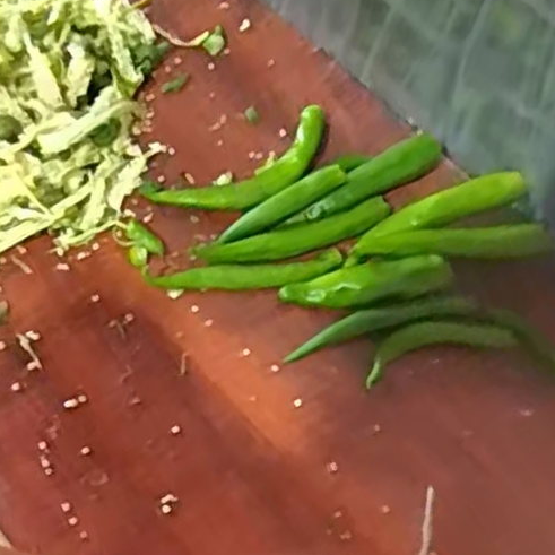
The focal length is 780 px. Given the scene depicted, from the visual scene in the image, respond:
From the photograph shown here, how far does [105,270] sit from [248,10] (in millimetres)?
239

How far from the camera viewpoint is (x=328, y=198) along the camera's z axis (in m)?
0.530

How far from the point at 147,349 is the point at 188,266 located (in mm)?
62

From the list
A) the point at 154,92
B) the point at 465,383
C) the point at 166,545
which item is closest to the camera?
the point at 166,545

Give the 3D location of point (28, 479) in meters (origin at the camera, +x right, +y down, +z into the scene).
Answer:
(-0.152, 0.124, 0.469)

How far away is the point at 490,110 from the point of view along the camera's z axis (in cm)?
51.6

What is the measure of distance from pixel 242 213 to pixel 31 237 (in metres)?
0.142

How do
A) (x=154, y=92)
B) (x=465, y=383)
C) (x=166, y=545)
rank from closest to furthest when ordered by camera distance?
(x=166, y=545) → (x=465, y=383) → (x=154, y=92)

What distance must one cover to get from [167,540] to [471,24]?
35.2cm

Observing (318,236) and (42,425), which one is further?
(318,236)

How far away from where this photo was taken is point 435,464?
0.486m

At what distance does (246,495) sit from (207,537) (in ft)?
0.113

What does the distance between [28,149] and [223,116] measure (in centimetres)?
14.0

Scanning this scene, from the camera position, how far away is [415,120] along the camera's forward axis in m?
0.576

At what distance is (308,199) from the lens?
527mm

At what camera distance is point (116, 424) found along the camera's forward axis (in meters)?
0.485

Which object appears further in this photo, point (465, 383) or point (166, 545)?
point (465, 383)

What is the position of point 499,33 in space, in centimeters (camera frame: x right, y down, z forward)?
(12.9, -14.1, 46.5)

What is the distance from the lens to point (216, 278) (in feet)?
1.701

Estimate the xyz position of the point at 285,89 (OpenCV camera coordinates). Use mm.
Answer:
(5, -138, 588)

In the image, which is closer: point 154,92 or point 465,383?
point 465,383

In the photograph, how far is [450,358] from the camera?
50.8cm

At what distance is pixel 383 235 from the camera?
52.8 centimetres
